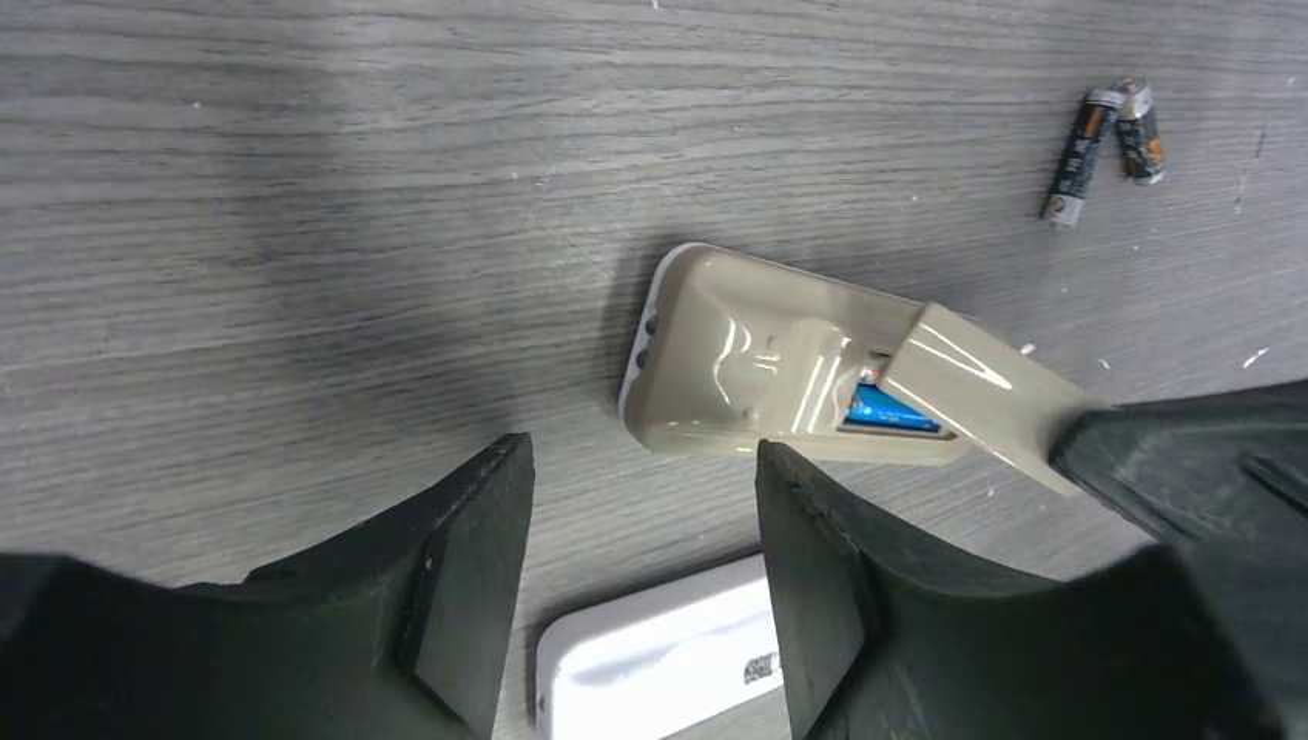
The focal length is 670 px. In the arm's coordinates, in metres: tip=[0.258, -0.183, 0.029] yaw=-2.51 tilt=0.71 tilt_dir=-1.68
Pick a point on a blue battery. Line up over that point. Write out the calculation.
Blue battery: at (873, 409)
Where the gripper would land: (628, 443)
Error right in the picture ≈ 0.073 m
Error up in the picture ≈ -0.005 m (measured in the arm's xy plane; from this camera angle, the point appears above the landing spot)
Picture right, in the arm's axes = (cos(yaw), sin(yaw)) = (cos(-2.51), sin(-2.51)) = (-0.807, -0.590)
Picture up, in the arm's axes = (-sin(yaw), cos(yaw)) = (0.590, -0.807)
Move = error right × picture right + error up × picture up = 0.073 × (-0.807, -0.590) + (-0.005) × (0.590, -0.807) = (-0.062, -0.039) m
New position = tip + move = (0.258, -0.183) + (-0.062, -0.039) = (0.196, -0.222) m
Length of the move = √((-0.062)² + (-0.039)²) = 0.073 m
Lined up already (within 0.02 m)? 0.073 ≥ 0.02, so no
